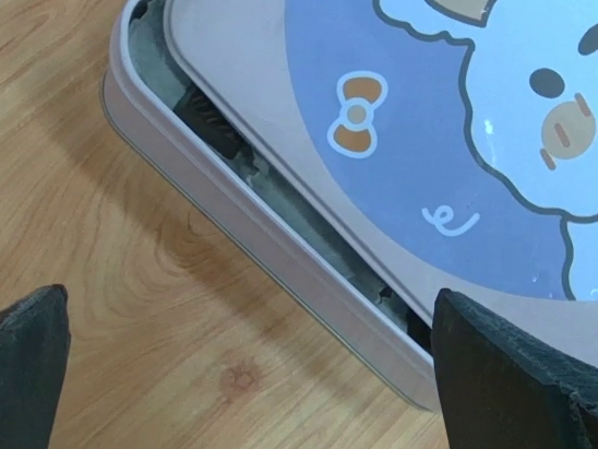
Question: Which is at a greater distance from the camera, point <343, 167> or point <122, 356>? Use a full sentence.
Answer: Of point <343, 167> and point <122, 356>, the one with the larger depth is point <122, 356>.

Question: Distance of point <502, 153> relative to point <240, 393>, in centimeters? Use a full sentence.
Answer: The vector from point <240, 393> to point <502, 153> has a length of 12.1 cm.

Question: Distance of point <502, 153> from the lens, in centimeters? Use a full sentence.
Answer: From the viewpoint of this photo, point <502, 153> is 19.7 cm away.

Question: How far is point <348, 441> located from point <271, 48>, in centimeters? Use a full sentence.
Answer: Point <271, 48> lies at a distance from point <348, 441> of about 14.7 cm.

